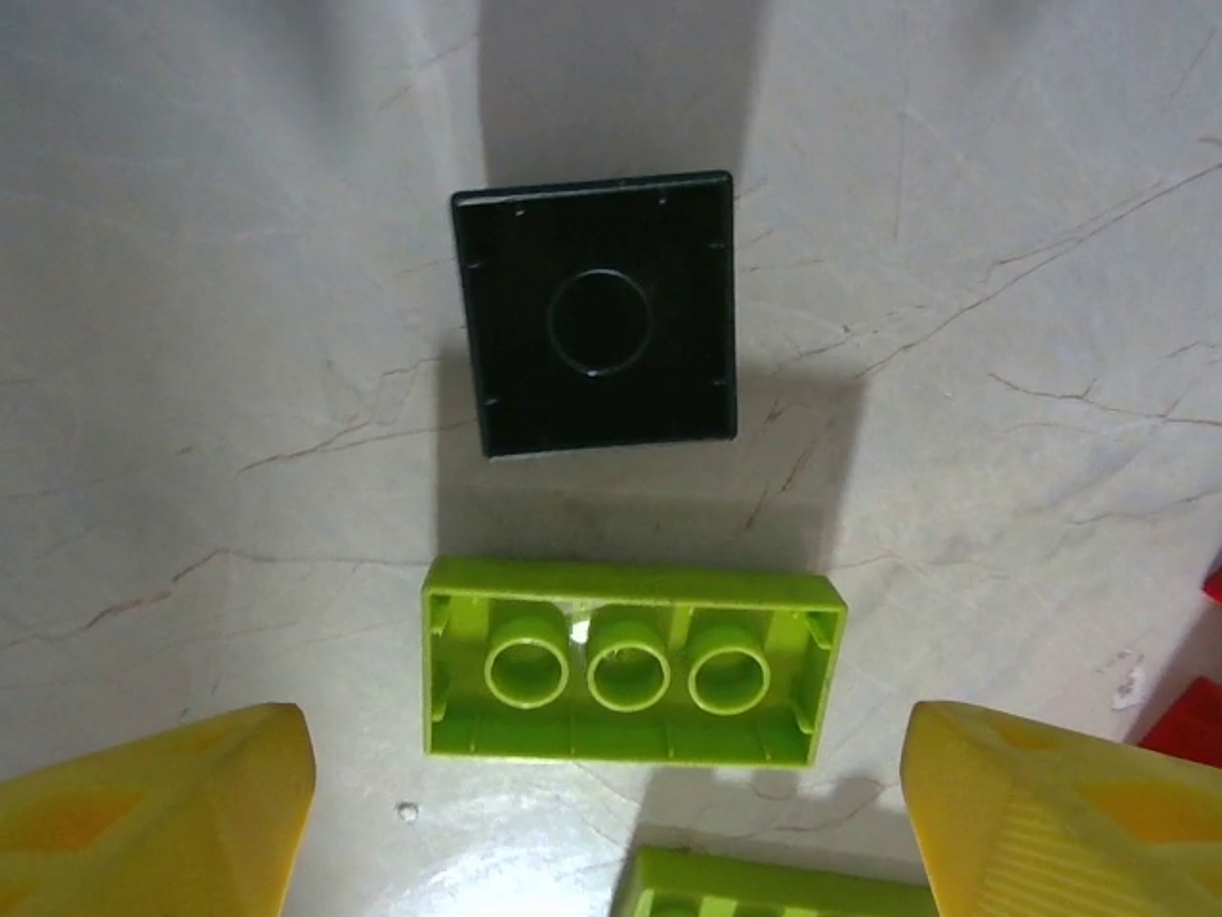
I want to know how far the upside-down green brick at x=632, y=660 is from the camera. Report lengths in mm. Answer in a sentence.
The camera sees the upside-down green brick at x=632, y=660 at a depth of 123 millimeters.
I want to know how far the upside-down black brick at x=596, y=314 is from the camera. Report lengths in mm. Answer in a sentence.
The camera sees the upside-down black brick at x=596, y=314 at a depth of 89 millimeters.
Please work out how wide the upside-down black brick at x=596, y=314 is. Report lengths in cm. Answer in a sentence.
Measured across, the upside-down black brick at x=596, y=314 comes to 3.1 centimeters.
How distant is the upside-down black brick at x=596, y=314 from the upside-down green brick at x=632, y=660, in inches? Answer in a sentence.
The upside-down green brick at x=632, y=660 and the upside-down black brick at x=596, y=314 sit about 2.4 inches from each other.
